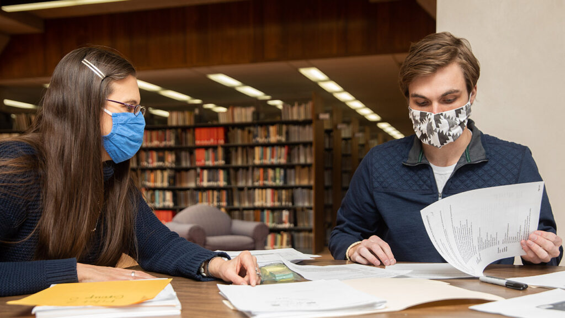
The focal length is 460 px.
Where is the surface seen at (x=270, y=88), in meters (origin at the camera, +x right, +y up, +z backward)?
(-0.22, 1.23, -7.99)

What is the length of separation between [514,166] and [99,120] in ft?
4.26

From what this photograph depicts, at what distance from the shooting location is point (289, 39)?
19.7 ft

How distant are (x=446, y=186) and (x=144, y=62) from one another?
18.7ft

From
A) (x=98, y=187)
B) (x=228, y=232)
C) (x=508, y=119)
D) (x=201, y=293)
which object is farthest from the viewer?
(x=228, y=232)

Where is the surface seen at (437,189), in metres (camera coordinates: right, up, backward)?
(0.52, -0.10, -1.54)

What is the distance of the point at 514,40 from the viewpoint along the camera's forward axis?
1.95m

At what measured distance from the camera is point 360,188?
1.69 m

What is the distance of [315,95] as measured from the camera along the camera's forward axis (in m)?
6.85

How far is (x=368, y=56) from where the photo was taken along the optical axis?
5.85 metres

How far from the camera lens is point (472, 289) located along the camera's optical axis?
3.04 feet

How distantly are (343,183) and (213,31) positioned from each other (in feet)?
12.9

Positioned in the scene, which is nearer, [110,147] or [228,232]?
[110,147]

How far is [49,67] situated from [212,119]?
249 cm

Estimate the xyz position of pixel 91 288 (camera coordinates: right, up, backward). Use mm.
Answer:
(-347, -235, -835)

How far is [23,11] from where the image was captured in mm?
6332

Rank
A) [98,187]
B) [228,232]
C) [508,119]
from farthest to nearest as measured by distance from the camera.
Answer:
[228,232]
[508,119]
[98,187]

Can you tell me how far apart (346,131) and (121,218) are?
26.5 ft

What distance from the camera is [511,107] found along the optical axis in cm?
194

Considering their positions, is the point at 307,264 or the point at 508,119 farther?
the point at 508,119

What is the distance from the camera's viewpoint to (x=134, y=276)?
1.03 m

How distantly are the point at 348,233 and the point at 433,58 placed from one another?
66 centimetres

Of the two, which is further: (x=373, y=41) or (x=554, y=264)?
(x=373, y=41)
